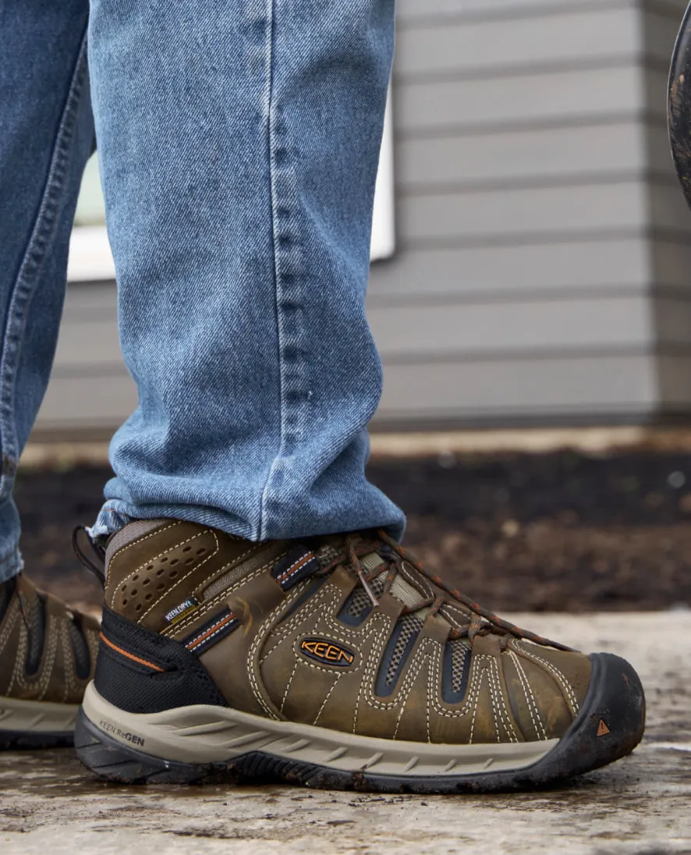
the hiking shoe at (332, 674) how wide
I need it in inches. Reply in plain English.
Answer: The span of the hiking shoe at (332, 674) from edge to edge is 5.4 in.
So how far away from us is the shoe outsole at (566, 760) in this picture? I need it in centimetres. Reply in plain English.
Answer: From where the picture was taken, the shoe outsole at (566, 760) is about 86.4 cm away.
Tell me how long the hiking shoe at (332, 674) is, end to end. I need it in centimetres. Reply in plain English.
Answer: Judging from the image, the hiking shoe at (332, 674) is about 29.6 cm long.
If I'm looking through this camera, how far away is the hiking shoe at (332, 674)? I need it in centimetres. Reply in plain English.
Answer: The hiking shoe at (332, 674) appears at a camera distance of 89.3 cm.
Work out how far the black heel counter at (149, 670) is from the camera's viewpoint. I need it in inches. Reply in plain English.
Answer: The estimated depth of the black heel counter at (149, 670) from the camera is 35.6 in.
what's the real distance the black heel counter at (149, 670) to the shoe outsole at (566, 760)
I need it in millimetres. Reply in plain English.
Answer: The vector from the black heel counter at (149, 670) to the shoe outsole at (566, 760) has a length of 232 mm.
